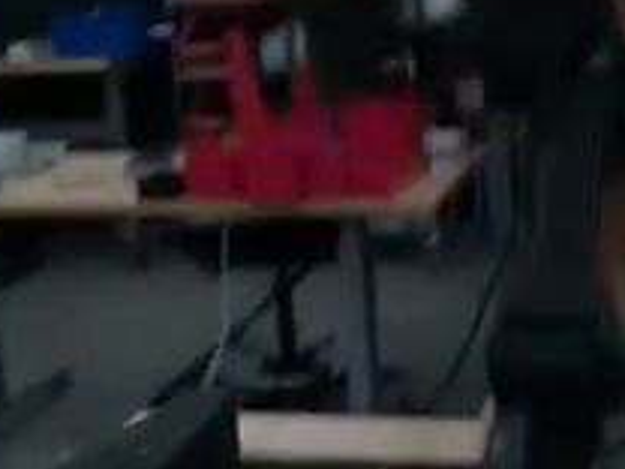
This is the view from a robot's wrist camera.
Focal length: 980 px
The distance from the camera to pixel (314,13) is 0.4 meters.
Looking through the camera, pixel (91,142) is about 4.8 meters away.
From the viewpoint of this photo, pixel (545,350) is 0.6 meters away.
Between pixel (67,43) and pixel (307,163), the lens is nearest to pixel (307,163).
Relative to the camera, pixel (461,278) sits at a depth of 3.8 meters.
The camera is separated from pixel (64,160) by 3.0 meters.
